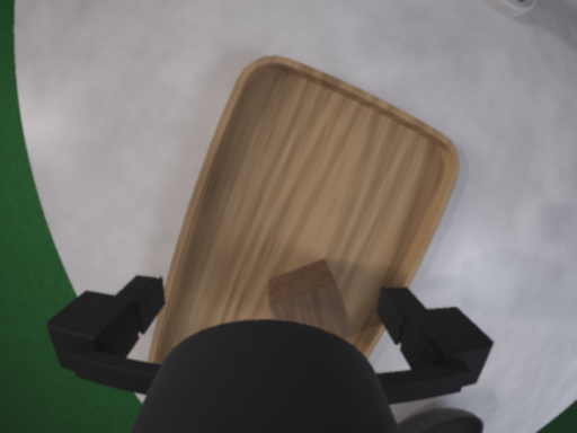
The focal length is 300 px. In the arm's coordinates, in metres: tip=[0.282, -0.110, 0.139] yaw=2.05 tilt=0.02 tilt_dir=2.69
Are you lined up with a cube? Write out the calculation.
Cube: at (310, 299)
Going straight down, the gripper lands at: (271, 245)
Error right in the picture ~ 0.025 m
Error up in the picture ~ -0.021 m
Picture right, in the arm's axes = (cos(yaw), sin(yaw)) = (cos(2.05), sin(2.05)) = (-0.461, 0.887)
Picture up, in the arm's axes = (-sin(yaw), cos(yaw)) = (-0.887, -0.461)
Move = error right * picture right + error up * picture up = 0.025 * (-0.461, 0.887) + (-0.021) * (-0.887, -0.461) = (0.007, 0.032) m
New position = tip + move = (0.282, -0.110) + (0.007, 0.032) = (0.289, -0.078) m
Distance to move = sqrt(0.007**2 + 0.032**2) = 0.033 m
Lined up (within 0.02 m)? 0.033 >= 0.02, so no
